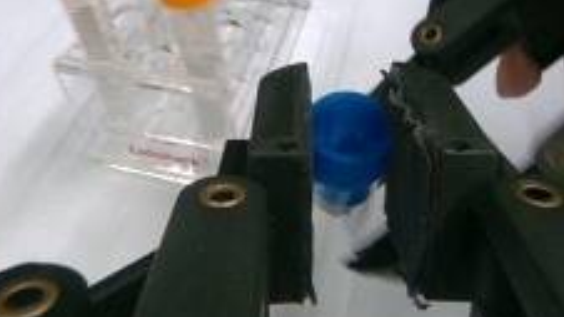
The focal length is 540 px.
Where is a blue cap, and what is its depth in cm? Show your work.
Position in the image: (350, 123)
Edge pixels: (351, 93), (351, 205)
Size in pixels = 205 − 93 = 112 px
True size ≈ 2.0 cm
Distance = focal length × true size ÷ size in pixels = 540 × 2.0 ÷ 112 = 9.6 cm
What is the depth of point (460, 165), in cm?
7.3
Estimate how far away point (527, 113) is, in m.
0.31
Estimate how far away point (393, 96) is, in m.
0.09
